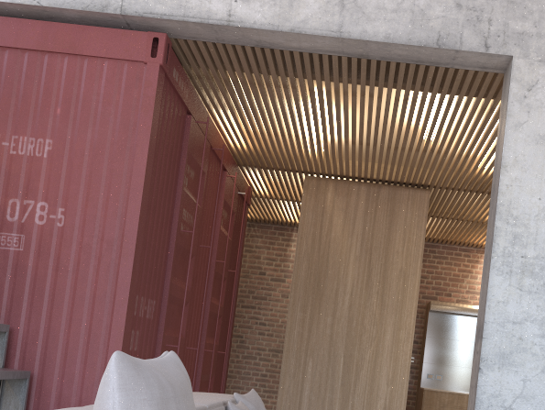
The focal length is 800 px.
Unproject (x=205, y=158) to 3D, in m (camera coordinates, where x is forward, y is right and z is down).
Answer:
(7.63, -0.61, -0.42)

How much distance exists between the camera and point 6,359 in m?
5.61

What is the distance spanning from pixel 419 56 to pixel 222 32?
4.59ft

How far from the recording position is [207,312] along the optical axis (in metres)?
8.48

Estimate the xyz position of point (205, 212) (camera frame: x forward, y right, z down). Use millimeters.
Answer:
(8090, -657, 81)

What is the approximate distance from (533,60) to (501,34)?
0.92 ft

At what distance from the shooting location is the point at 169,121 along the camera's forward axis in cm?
641

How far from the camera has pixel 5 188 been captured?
5867 millimetres

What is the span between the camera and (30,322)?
565cm

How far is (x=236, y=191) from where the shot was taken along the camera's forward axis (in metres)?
9.51

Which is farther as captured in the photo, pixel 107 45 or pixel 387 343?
pixel 387 343

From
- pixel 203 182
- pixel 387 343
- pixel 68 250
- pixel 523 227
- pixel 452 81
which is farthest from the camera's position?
pixel 387 343

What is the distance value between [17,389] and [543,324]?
356 centimetres

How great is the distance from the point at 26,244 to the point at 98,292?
61 cm

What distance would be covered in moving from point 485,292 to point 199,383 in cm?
393

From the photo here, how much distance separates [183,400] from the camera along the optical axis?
1.84 metres

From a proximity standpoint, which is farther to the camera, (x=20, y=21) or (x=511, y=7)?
(x=20, y=21)

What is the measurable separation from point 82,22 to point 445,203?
5660mm

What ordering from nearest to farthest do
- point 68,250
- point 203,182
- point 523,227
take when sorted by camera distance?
point 523,227
point 68,250
point 203,182

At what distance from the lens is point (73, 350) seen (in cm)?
558

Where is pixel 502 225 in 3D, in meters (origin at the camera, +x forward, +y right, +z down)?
(5.34, 1.54, 0.13)

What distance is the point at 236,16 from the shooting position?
19.1 ft

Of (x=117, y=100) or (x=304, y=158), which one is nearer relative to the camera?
(x=117, y=100)
